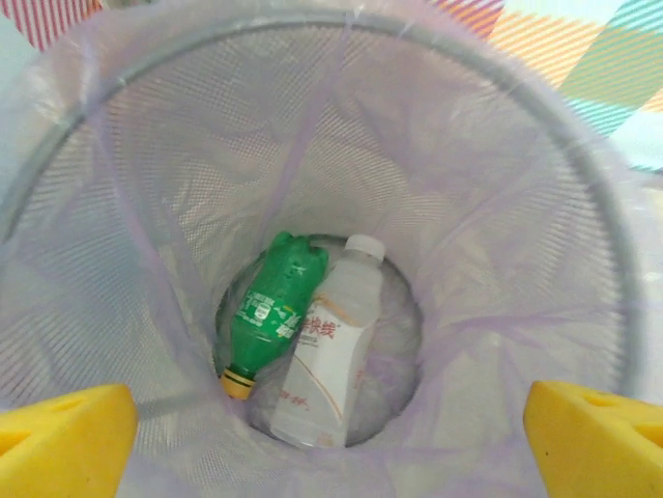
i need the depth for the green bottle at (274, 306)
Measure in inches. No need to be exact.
It's 16in away.
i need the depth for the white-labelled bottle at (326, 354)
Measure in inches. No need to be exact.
It's 15in away.
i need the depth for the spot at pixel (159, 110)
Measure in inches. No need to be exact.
It's 8in away.
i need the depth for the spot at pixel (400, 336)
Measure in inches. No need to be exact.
It's 17in away.
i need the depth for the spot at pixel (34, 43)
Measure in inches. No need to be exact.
It's 12in away.
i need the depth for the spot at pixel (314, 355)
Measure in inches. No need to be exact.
It's 15in away.
